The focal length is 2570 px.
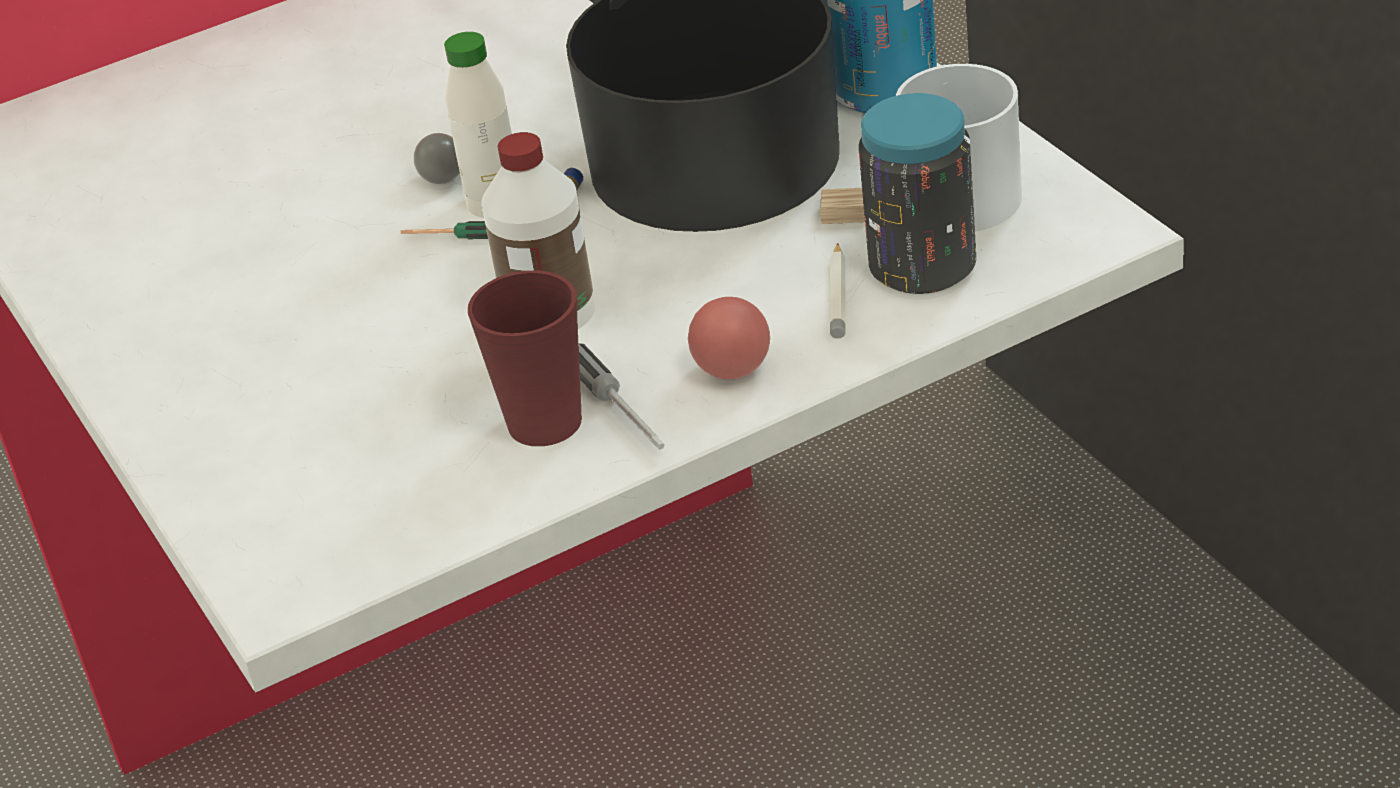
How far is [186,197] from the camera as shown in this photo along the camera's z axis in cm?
203.9

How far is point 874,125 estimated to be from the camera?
5.826 feet

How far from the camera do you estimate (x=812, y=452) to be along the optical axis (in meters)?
2.912

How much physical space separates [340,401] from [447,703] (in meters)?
0.910

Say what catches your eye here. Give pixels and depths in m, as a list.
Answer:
- bottle (536, 219): 1.775 m
- ball (436, 158): 1.985 m

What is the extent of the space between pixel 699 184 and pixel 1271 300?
2.453ft

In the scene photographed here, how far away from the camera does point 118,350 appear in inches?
74.21

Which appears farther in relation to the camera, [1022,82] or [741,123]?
[1022,82]

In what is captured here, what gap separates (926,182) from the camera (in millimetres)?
1763

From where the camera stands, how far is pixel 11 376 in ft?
7.640

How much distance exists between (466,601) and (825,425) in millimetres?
1062

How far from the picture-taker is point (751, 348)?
1.743 metres

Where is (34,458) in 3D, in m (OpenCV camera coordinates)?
(-0.617, 0.060, 2.385)

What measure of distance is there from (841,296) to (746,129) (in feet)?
0.485

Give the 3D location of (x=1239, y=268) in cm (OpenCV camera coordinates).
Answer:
(51.1, -11.9, 243.8)

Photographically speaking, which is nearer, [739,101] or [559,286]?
[559,286]

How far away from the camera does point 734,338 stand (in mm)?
1737

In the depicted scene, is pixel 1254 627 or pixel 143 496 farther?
pixel 1254 627
